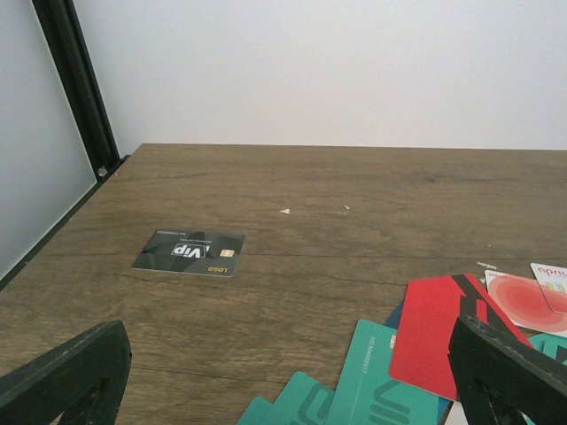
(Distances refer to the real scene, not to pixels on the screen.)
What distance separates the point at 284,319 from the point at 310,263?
0.06m

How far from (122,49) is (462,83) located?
0.42 m

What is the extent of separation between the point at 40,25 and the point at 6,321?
32.4 cm

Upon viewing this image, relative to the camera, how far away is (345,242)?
0.31 metres

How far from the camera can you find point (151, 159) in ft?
1.49

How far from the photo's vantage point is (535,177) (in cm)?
41.0

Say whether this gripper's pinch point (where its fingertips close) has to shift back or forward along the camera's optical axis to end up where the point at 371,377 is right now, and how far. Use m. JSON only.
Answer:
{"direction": "forward", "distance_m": 0.109}

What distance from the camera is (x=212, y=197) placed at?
1.231 ft

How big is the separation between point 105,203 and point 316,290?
24.9 centimetres

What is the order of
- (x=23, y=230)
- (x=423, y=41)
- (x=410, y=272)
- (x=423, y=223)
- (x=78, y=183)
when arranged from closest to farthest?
(x=410, y=272), (x=423, y=223), (x=23, y=230), (x=423, y=41), (x=78, y=183)

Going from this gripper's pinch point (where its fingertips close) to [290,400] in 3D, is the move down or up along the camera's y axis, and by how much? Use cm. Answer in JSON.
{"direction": "down", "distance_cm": 6.9}

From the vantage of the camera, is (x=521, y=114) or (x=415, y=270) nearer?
(x=415, y=270)

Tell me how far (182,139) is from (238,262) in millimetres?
272

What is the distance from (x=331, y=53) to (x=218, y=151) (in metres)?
0.19

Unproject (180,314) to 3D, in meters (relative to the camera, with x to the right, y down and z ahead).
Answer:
(-0.076, 0.070, 0.246)

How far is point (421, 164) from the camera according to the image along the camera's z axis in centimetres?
43.8

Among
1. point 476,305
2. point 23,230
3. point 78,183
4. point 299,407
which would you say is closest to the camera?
point 299,407

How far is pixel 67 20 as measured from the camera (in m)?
0.39

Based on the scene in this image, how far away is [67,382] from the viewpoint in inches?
2.77

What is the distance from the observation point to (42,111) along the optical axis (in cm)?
38.2

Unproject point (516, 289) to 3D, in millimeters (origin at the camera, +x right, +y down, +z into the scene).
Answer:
(175, 56, 262)

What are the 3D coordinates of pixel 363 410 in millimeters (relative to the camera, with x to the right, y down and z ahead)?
(42, 107, 189)

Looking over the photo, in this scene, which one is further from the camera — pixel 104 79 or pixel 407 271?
pixel 104 79

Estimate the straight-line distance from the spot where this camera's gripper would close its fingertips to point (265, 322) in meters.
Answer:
0.15

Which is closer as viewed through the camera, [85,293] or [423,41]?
[85,293]

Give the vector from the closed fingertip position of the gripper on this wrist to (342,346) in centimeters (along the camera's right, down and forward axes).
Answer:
(3.5, 5.0, 12.8)

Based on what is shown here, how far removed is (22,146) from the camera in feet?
1.17
